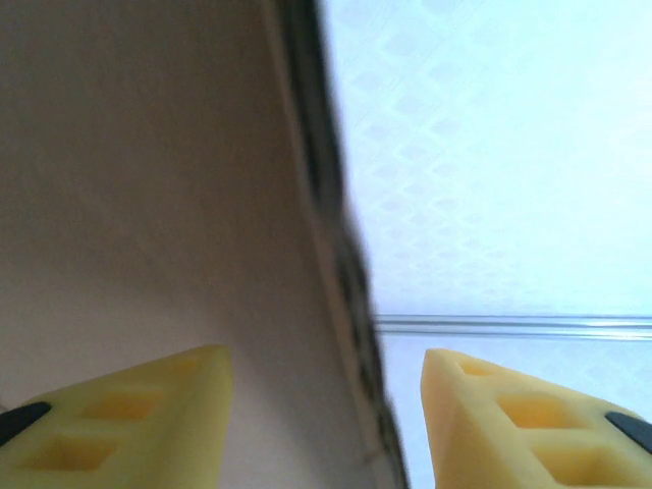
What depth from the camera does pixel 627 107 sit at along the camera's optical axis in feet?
1.17

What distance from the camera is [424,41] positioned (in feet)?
1.10

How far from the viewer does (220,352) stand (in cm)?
8.6

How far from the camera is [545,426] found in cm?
7.0

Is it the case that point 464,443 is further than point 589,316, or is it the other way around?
point 589,316

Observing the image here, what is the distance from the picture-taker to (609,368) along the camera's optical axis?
2.284 feet

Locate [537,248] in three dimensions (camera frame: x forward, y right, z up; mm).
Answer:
(562, 302, -7)

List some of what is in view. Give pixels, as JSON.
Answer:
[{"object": "paper box", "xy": [132, 183]}]

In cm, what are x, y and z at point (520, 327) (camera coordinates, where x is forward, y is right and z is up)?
(75.9, 37.4, -16.2)

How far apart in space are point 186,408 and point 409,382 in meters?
0.78

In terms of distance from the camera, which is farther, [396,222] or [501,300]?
[501,300]

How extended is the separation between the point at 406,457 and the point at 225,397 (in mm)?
726

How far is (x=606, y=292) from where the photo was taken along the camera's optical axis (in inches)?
25.26

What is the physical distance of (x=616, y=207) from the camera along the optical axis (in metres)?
0.47

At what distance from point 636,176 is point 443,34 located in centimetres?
27.6

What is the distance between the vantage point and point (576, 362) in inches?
28.16

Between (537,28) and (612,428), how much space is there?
34.3 cm

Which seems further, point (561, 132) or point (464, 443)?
point (561, 132)
